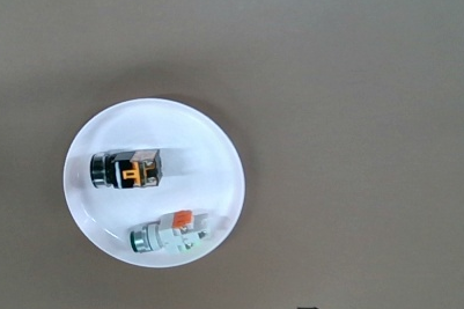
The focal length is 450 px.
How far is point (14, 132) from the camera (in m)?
0.462
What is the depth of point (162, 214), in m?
0.475
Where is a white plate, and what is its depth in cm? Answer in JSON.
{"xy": [203, 181], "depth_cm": 46.1}
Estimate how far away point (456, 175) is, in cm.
44.8
